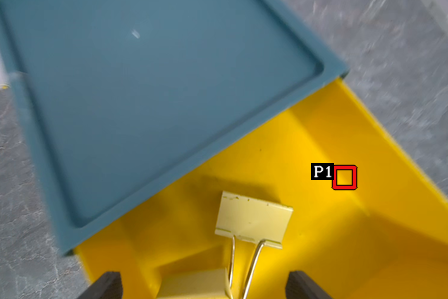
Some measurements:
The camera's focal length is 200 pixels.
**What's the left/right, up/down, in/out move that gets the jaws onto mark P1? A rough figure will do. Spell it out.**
Right: five inches, up: zero inches, forward: three inches

